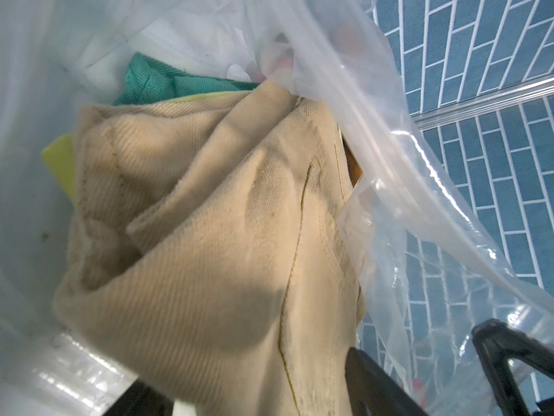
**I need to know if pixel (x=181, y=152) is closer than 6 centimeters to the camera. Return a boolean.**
False

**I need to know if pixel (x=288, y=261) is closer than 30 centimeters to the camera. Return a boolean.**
True

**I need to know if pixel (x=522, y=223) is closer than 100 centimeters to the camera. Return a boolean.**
True

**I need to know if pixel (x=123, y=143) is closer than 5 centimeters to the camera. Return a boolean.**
False

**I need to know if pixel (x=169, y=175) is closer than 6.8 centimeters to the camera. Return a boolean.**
False

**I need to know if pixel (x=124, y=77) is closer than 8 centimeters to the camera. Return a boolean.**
False

